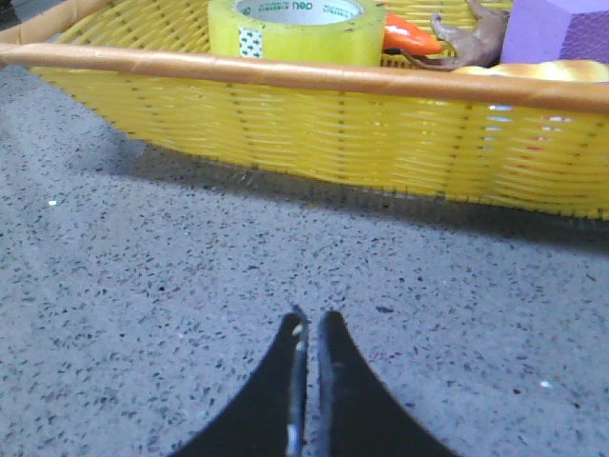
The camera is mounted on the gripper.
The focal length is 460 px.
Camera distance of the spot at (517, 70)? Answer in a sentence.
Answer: The z-distance from the camera to the spot at (517, 70) is 9.7 in.
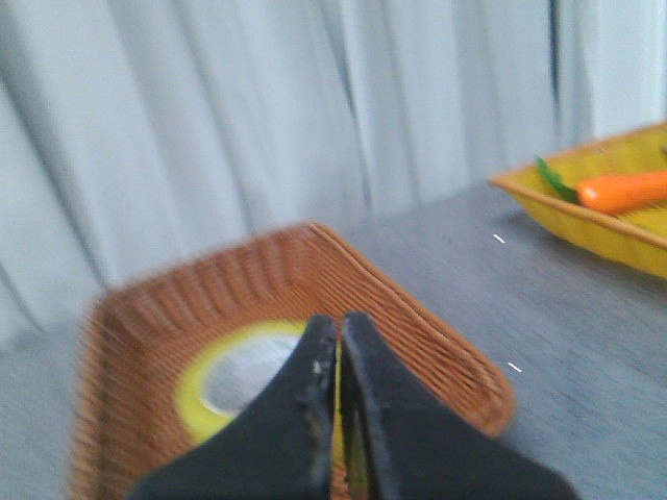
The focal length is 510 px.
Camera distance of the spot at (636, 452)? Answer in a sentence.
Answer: The z-distance from the camera to the spot at (636, 452) is 12.0 in.
